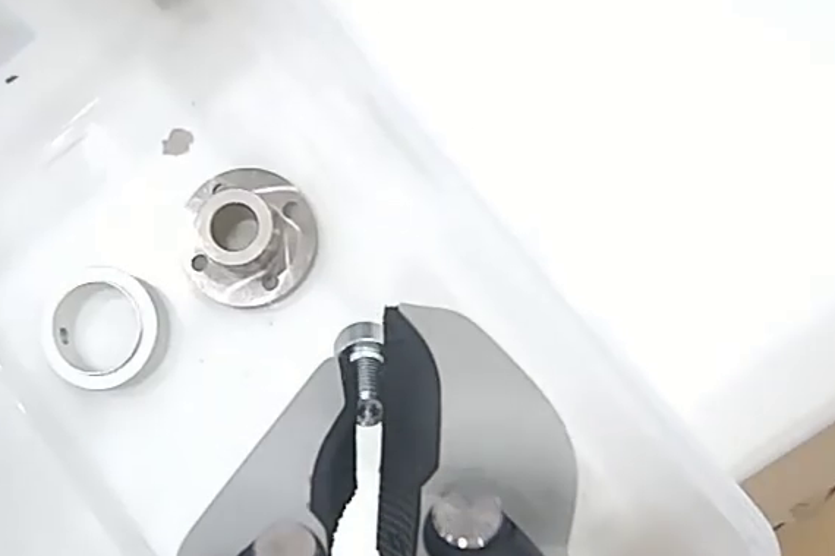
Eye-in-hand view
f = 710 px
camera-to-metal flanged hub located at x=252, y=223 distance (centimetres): 29.7
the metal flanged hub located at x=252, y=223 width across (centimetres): 4.9
